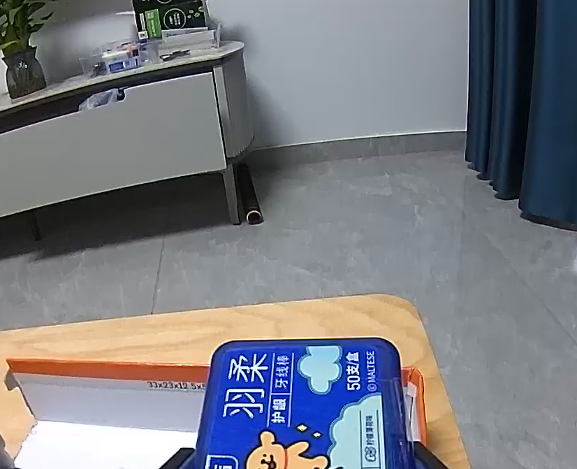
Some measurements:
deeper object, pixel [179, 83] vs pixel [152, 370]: pixel [179, 83]
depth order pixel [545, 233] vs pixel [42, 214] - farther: pixel [42, 214]
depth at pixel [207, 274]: 117.5 centimetres
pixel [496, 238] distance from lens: 121.9 centimetres
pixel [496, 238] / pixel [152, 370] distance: 113.1 centimetres
